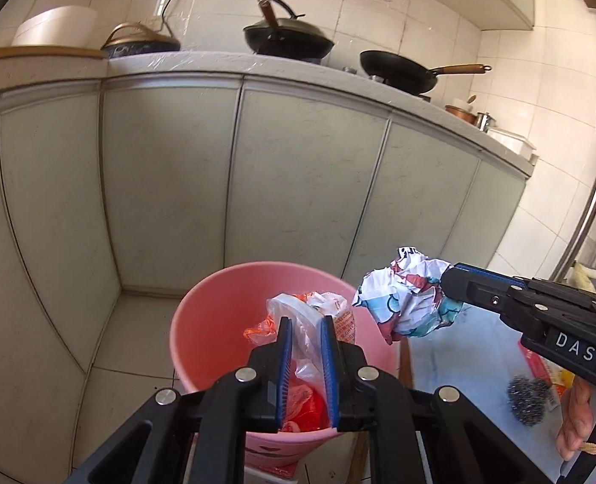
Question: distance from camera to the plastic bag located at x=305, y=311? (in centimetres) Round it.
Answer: 13

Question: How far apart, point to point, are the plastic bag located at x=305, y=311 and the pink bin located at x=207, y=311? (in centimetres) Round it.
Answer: 19

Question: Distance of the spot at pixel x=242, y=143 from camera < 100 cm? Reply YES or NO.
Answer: YES

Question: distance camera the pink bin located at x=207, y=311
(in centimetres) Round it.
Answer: 28

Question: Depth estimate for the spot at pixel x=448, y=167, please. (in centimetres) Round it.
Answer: 73

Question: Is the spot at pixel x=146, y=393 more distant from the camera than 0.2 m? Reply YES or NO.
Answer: YES

